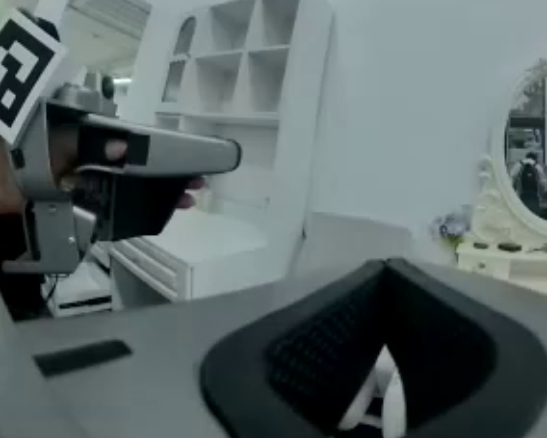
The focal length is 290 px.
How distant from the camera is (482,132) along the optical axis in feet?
2.824

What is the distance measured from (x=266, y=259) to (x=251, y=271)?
0.090 meters

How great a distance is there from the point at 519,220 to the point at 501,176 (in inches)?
6.86

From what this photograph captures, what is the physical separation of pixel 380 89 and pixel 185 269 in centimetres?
101.0

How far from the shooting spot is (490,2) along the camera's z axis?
729 millimetres

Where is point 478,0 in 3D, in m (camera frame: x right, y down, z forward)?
(0.805, -0.877, 0.759)

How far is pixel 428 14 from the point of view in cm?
91.4

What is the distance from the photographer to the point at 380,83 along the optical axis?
43.51 inches

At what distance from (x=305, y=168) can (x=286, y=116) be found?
0.274m

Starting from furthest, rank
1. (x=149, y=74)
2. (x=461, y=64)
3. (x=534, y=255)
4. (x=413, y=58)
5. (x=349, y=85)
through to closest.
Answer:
(x=149, y=74) > (x=349, y=85) > (x=413, y=58) > (x=461, y=64) > (x=534, y=255)

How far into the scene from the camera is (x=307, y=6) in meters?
1.071

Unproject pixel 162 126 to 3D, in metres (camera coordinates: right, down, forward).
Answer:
(-0.666, -0.497, 1.714)

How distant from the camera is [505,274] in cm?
76.8

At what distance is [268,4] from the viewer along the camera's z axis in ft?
3.977

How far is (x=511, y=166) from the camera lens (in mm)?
804

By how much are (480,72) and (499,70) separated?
79 mm

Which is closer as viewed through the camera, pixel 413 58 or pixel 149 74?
pixel 413 58

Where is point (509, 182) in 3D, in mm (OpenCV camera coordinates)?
(797, -77, 791)

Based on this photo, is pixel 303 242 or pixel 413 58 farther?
pixel 303 242

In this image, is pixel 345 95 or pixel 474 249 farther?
pixel 345 95

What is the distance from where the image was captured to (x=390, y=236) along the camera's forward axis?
3.674 feet

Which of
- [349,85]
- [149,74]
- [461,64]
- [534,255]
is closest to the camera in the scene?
[534,255]

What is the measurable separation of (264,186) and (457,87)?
38.59 inches
